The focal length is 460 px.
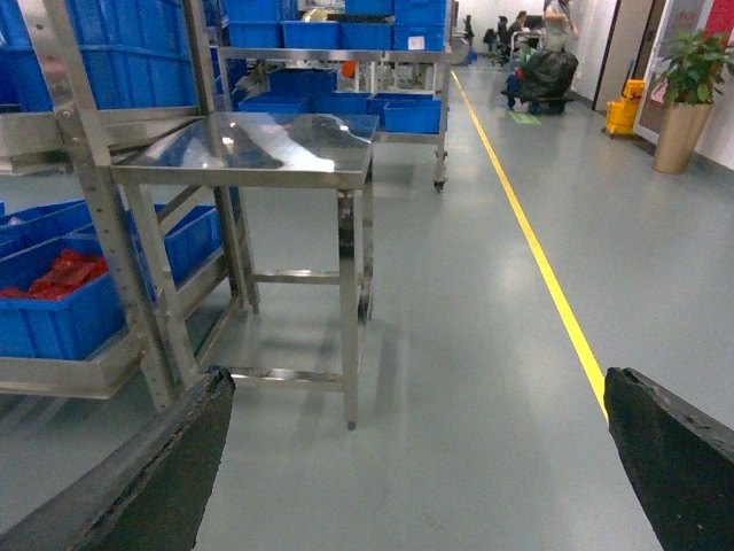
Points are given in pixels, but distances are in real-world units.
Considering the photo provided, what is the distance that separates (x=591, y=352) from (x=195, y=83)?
1652 mm

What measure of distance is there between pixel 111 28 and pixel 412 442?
134.6cm

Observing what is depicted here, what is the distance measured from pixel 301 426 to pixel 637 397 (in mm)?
1374

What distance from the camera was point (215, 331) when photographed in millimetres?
1653

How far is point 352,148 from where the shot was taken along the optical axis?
1.111m

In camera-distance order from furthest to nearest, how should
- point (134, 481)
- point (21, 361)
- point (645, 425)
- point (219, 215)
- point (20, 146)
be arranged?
1. point (219, 215)
2. point (21, 361)
3. point (20, 146)
4. point (645, 425)
5. point (134, 481)

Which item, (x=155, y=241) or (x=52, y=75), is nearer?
(x=52, y=75)

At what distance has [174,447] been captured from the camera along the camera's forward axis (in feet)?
0.245

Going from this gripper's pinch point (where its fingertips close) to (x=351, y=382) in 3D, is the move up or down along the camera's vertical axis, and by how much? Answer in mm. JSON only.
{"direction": "down", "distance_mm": 243}

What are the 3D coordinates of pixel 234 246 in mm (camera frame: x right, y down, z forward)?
(-514, -144, 1713)

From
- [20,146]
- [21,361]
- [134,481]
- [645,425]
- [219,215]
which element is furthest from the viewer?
[219,215]

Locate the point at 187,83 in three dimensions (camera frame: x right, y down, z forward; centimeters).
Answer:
(-59.8, -65.2, 148.3)

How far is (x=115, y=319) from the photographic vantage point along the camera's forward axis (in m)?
1.196

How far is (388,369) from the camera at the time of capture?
5.258 feet

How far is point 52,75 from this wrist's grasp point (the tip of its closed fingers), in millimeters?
1036

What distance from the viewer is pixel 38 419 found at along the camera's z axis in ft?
4.567

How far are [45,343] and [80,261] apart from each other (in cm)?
43.0

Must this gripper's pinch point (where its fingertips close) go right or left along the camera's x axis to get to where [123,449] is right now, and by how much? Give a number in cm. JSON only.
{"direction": "left", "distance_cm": 4.8}

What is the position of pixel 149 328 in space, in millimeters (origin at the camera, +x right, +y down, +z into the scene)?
(-567, 112, 1170)

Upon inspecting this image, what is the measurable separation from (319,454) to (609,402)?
4.216 feet

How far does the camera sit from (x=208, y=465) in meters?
0.088

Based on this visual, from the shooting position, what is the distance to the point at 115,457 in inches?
2.77

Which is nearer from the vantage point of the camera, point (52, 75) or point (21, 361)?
point (52, 75)

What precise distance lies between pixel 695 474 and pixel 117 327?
1.348m

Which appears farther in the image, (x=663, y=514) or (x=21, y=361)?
(x=21, y=361)

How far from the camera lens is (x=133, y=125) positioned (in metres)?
1.080

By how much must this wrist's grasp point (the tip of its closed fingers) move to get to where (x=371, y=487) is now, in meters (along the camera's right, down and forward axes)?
(-0.014, 0.504, 1.097)
